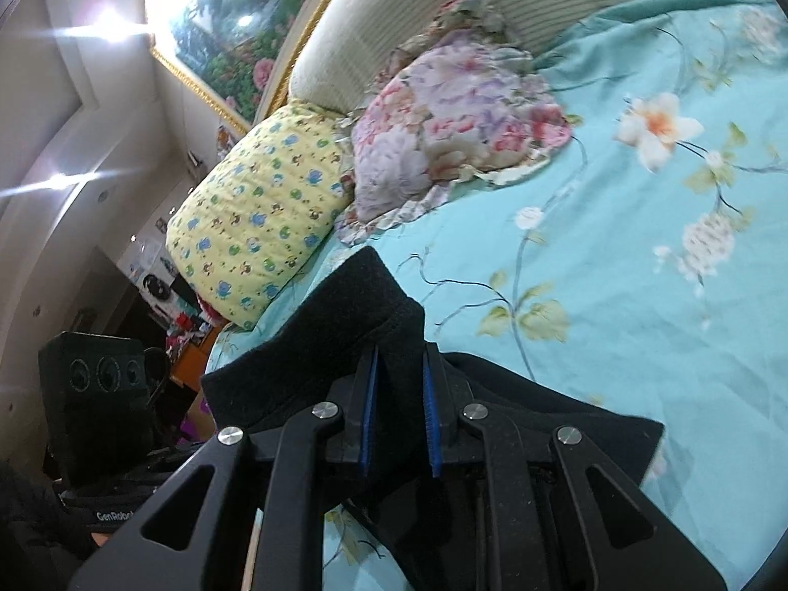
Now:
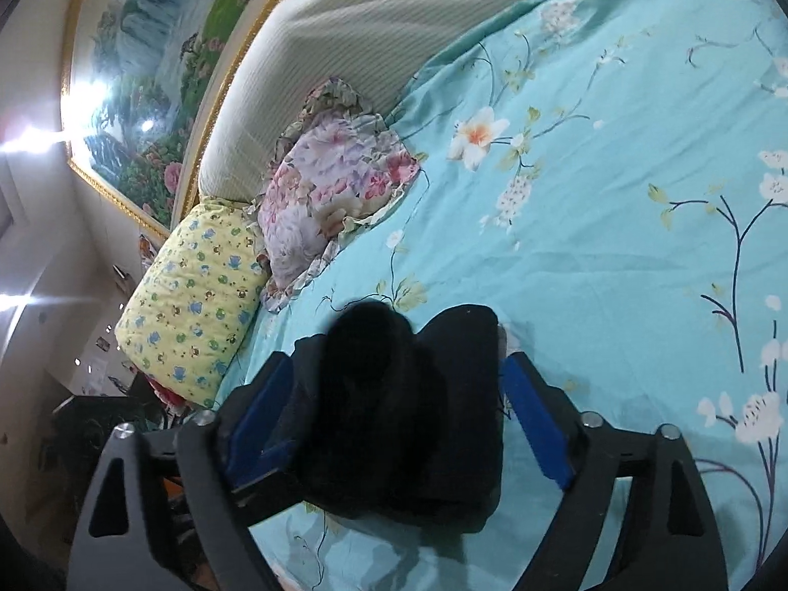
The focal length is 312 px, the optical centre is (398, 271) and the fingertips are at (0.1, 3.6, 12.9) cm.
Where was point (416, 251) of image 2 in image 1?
[559, 251]
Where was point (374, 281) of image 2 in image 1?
[489, 266]
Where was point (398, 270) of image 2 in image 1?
[528, 267]
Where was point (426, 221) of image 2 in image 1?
[578, 212]
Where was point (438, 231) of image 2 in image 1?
[594, 236]
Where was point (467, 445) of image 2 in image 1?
out of view
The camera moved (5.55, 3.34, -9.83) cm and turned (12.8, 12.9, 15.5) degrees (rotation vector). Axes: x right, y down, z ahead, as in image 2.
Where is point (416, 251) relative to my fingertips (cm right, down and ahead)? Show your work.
Same point in image 1: (559, 251)
Lens distortion: too large to triangulate
Depth ~ 35.3 cm
Right of the camera = (x - centre x) * depth / focal length = (416 - 398) * 35.3 / 312 = 2.0 cm
Down from the camera = (y - centre y) * depth / focal length = (251 - 271) * 35.3 / 312 = -2.3 cm
From the fingertips = (right, down, depth) - fingertips = (2.0, -2.3, 35.3) - (0.1, 3.6, 12.9) = (1.9, -5.9, 22.4) cm
Is that point where the fingertips would close? no
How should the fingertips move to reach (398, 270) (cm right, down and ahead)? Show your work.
Same point in image 1: (528, 267)
Lens distortion: too large to triangulate
Depth ~ 36.3 cm
Right of the camera = (x - centre x) * depth / focal length = (398 - 398) * 36.3 / 312 = 0.0 cm
Down from the camera = (y - centre y) * depth / focal length = (270 - 271) * 36.3 / 312 = -0.1 cm
From the fingertips = (right, down, depth) - fingertips = (0.0, -0.1, 36.3) - (0.1, 3.6, 12.9) = (-0.1, -3.7, 23.4) cm
Is that point where the fingertips would close? no
